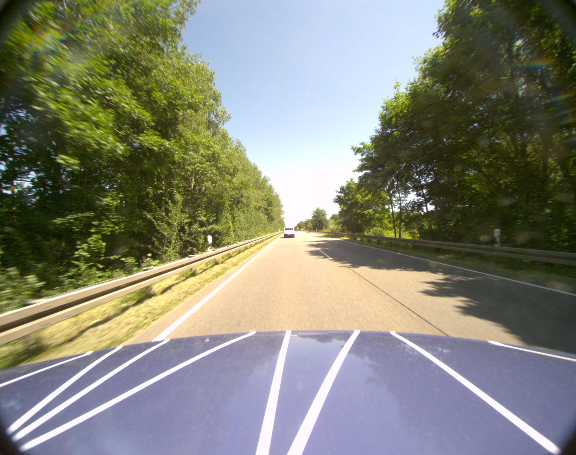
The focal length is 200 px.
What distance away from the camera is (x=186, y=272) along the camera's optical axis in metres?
5.44

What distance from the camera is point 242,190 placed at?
72.3 feet

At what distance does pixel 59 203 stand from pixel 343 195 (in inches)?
1202

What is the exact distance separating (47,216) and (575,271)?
14.0 metres

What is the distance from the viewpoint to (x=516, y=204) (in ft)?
27.3

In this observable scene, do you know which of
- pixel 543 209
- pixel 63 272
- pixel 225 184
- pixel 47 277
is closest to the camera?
pixel 47 277

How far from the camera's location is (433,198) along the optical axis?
1308 cm

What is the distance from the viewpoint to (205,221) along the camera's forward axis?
13.8 m

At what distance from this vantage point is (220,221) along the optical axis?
17131 millimetres

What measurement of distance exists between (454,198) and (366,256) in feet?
19.6

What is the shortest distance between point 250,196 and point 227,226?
10.7 meters

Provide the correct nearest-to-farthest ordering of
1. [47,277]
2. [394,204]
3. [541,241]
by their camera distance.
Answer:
[47,277] < [541,241] < [394,204]

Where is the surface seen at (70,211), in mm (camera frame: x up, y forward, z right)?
(561, 6358, -6869)

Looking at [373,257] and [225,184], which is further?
[225,184]

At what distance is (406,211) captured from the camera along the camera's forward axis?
1774cm

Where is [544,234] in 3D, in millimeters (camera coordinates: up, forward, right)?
(-181, 7789, 9842)

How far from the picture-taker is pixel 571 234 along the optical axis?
31.2 ft

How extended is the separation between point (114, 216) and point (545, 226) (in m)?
16.4

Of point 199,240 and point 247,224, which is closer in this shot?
point 199,240

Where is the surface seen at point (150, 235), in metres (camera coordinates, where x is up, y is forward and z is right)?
(-0.36, 12.41, -8.52)

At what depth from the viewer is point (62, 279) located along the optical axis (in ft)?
19.3

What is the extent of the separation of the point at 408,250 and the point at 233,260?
10.2m

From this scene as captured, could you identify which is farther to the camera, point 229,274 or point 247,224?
point 247,224
